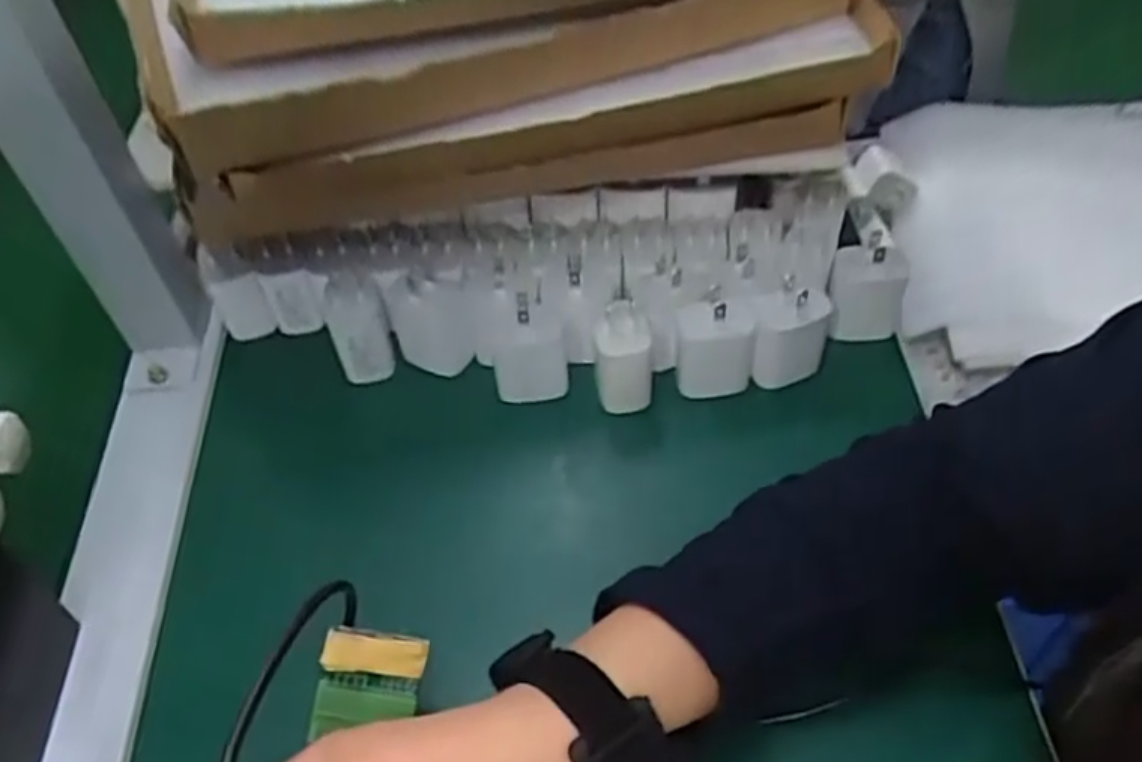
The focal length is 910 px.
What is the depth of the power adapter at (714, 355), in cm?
49.8
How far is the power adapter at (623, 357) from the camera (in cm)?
50.3
